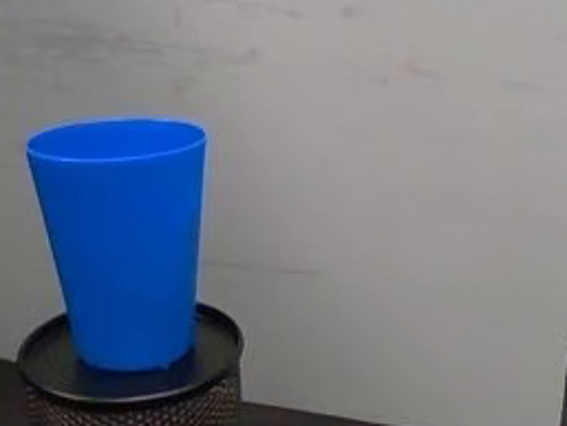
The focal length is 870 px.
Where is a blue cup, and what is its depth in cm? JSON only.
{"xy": [115, 179], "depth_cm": 28.0}
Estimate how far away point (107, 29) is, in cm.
74.5
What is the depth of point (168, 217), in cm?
29.5
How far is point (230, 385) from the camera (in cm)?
32.3
